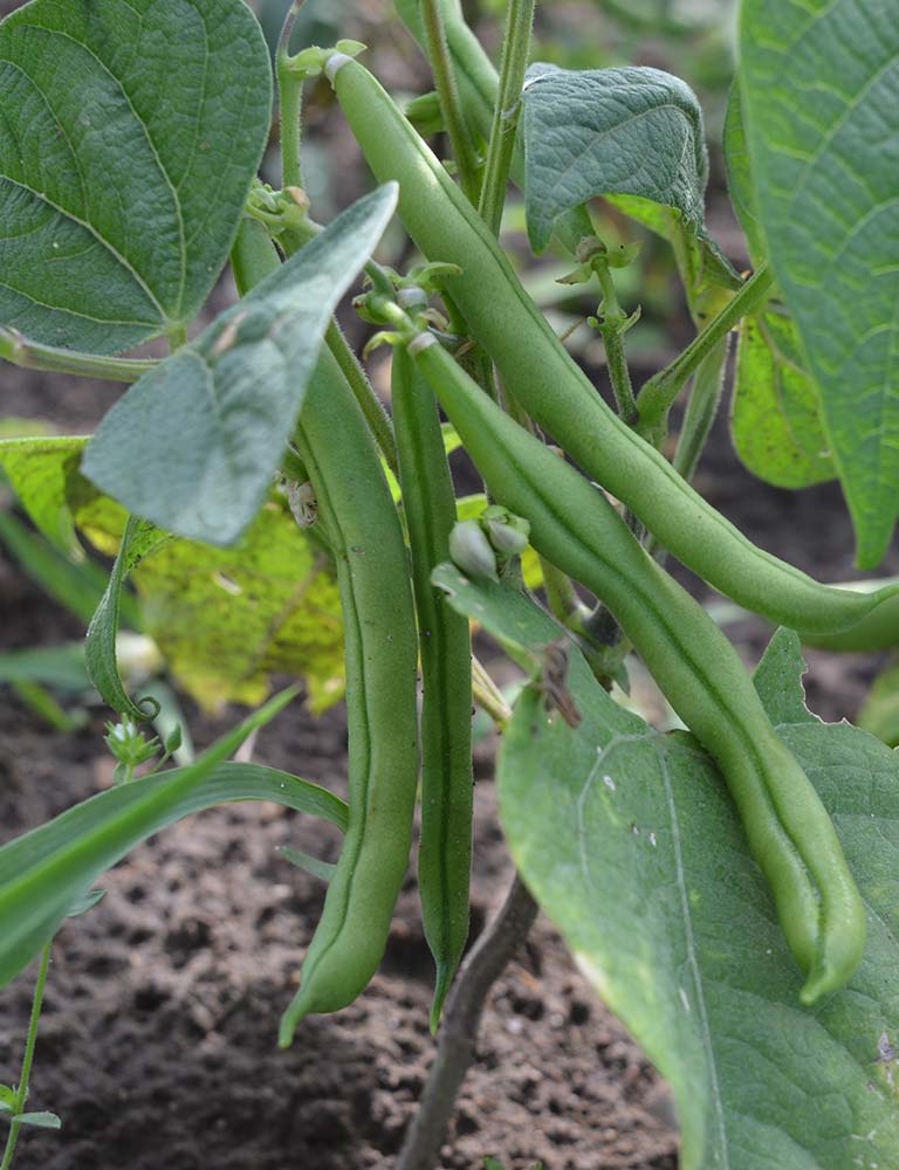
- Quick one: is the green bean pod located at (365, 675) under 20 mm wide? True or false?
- true
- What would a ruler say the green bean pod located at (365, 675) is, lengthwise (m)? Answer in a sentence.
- The estimate for the length of the green bean pod located at (365, 675) is 0.120 m.
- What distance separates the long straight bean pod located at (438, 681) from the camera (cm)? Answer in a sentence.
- The long straight bean pod located at (438, 681) appears at a camera distance of 31.6 cm.
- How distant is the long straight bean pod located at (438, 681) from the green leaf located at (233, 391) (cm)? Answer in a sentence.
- Measured in 3D, the distance from the green leaf located at (233, 391) to the long straight bean pod located at (438, 681) is 6.6 cm.
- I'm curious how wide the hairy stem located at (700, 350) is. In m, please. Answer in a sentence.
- Measured across, the hairy stem located at (700, 350) comes to 0.003 m.
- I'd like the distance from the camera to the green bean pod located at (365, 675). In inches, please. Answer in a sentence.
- The z-distance from the camera to the green bean pod located at (365, 675) is 12.2 in.
